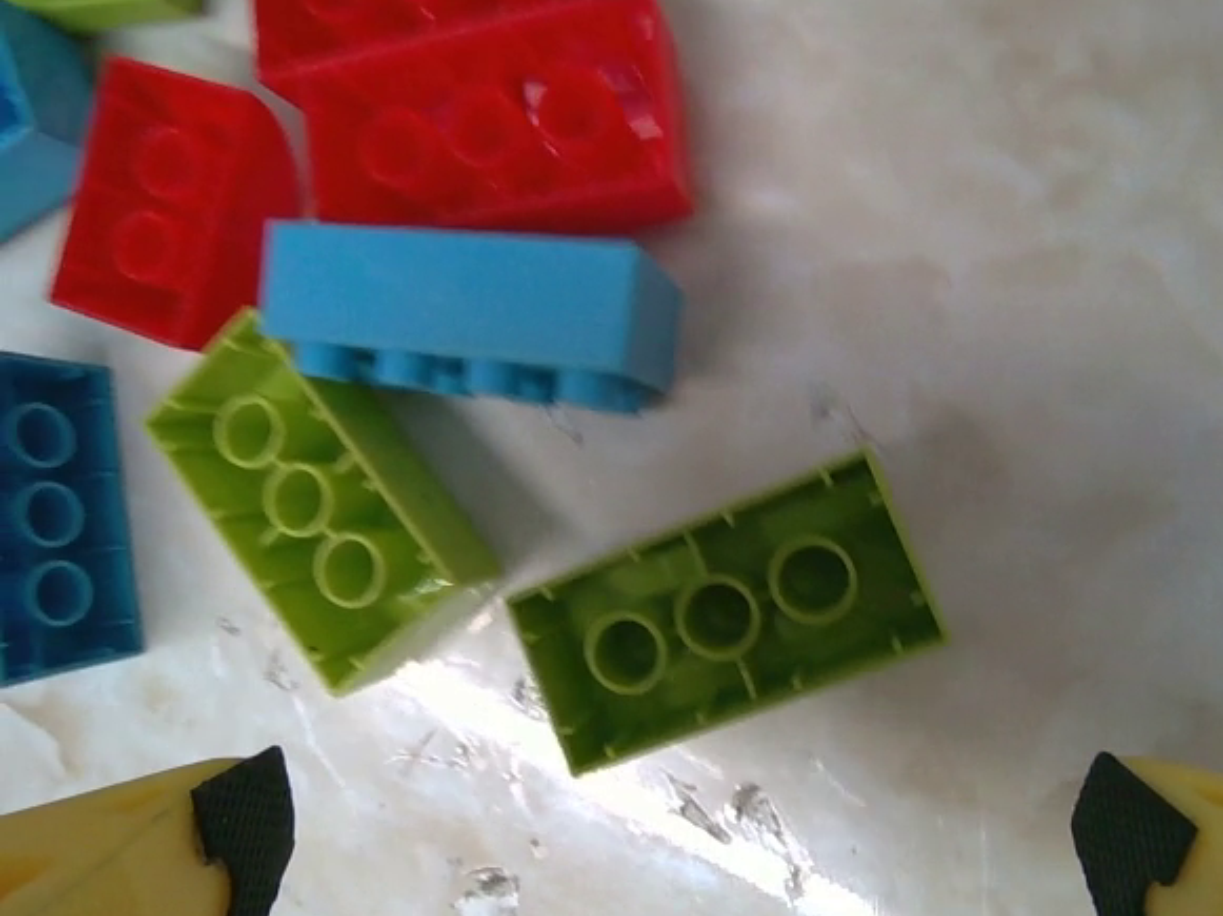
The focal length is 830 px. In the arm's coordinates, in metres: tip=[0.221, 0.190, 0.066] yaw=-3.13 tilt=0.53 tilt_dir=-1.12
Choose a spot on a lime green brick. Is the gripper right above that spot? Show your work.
Lime green brick: at (723, 615)
Where the gripper would land: (734, 719)
Offset right in the picture ≈ -0.003 m
Offset up in the picture ≈ 0.015 m
Picture right, in the arm's axes = (cos(yaw), sin(yaw)) = (cos(-3.13), sin(-3.13)) = (-1.000, -0.012)
Picture up, in the arm's axes = (-sin(yaw), cos(yaw)) = (0.012, -1.000)
Move = offset right · picture right + offset up · picture up = -0.003 · (-1.000, -0.012) + 0.015 · (0.012, -1.000) = (0.003, -0.015) m
New position = tip + move = (0.221, 0.190) + (0.003, -0.015) = (0.224, 0.175) m
Length of the move = √(0.003² + (-0.015)²) = 0.015 m
Lined up (within 0.02 m)? 0.015 < 0.02, so yes
